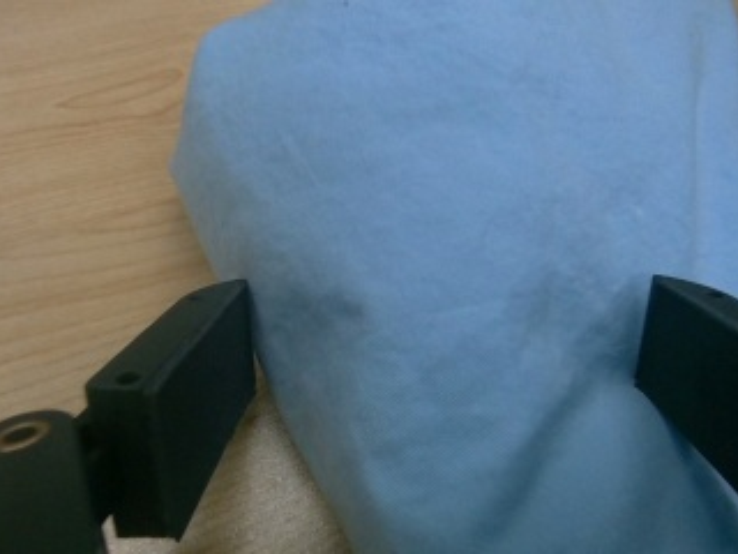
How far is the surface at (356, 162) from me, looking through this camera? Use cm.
8.2 cm
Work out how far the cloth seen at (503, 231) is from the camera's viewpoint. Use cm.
8.4 cm
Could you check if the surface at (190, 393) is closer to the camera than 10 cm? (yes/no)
yes
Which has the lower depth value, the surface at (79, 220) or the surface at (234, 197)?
the surface at (234, 197)
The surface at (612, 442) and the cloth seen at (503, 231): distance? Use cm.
4.0 cm
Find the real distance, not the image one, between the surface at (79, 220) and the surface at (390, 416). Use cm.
9.9 cm
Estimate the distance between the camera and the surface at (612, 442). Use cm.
8.2 cm
